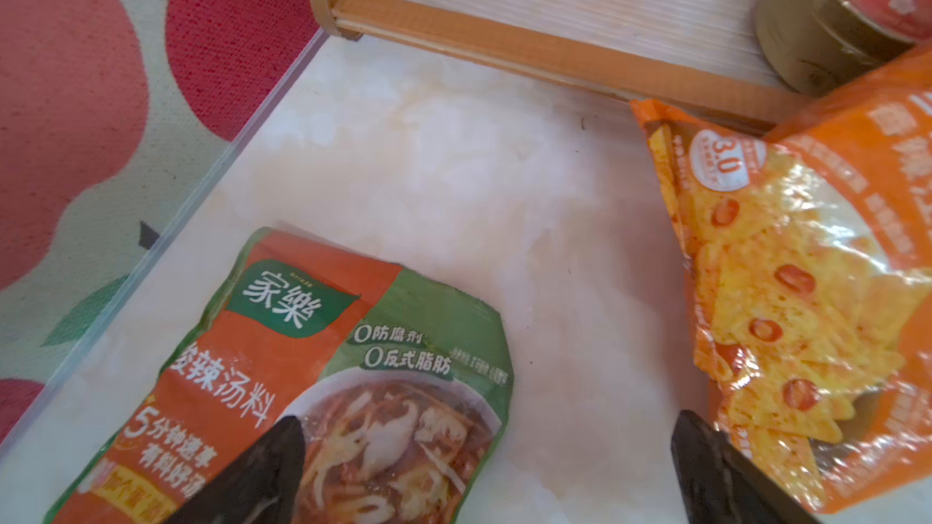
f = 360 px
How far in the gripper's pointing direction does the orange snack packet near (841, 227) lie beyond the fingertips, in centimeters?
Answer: 2.4cm.
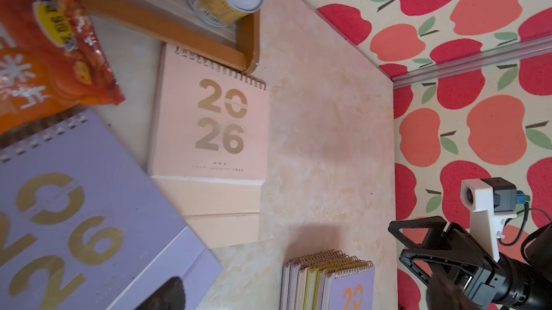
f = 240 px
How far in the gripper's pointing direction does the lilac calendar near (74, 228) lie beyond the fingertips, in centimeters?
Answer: 8.5cm.
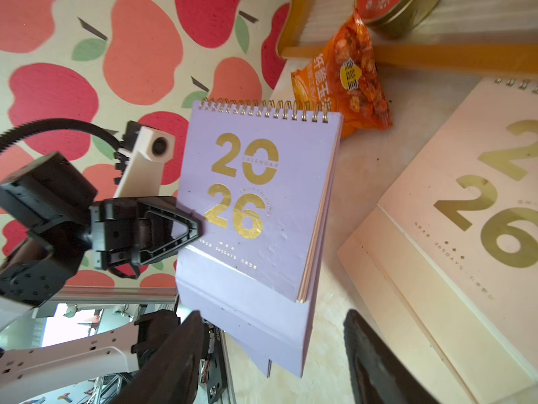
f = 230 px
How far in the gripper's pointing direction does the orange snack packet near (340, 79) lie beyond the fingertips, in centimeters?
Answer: 23.0cm.
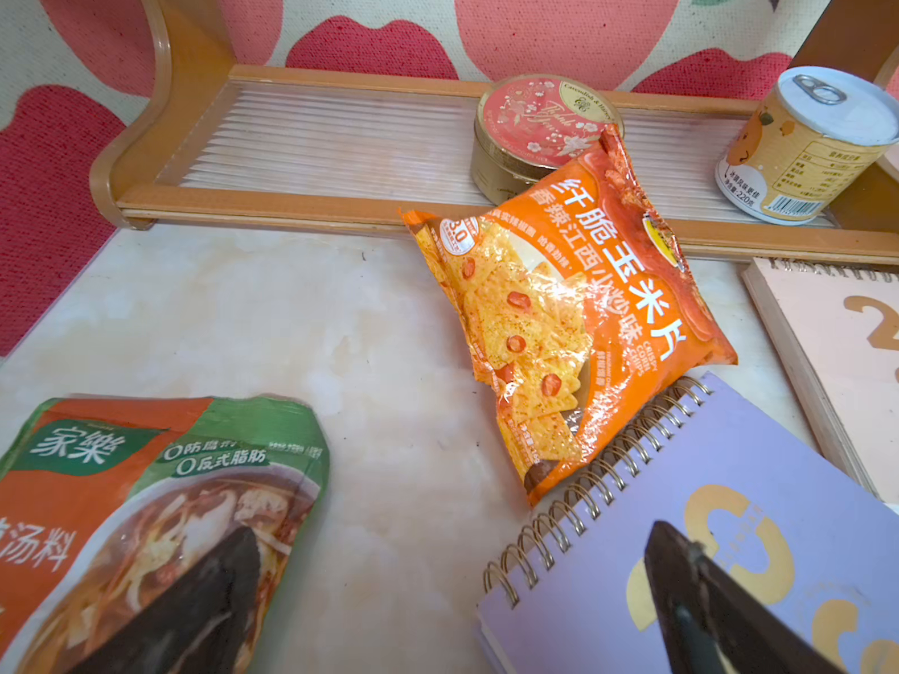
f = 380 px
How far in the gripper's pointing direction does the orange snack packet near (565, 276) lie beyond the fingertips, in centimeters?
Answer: 8.8cm.
